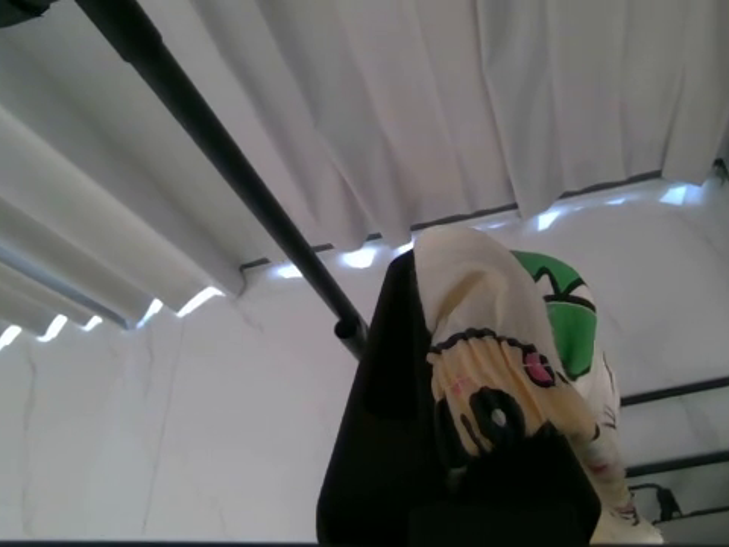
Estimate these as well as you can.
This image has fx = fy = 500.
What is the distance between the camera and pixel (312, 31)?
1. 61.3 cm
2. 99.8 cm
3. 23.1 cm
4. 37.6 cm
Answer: 2
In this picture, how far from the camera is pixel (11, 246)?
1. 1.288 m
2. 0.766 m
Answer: 1
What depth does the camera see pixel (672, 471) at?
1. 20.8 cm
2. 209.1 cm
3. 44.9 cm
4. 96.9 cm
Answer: 4
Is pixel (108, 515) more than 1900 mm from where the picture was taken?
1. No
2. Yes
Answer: 1
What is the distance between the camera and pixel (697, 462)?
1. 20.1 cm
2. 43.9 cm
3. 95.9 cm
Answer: 3
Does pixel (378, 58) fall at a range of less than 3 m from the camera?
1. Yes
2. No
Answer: 1
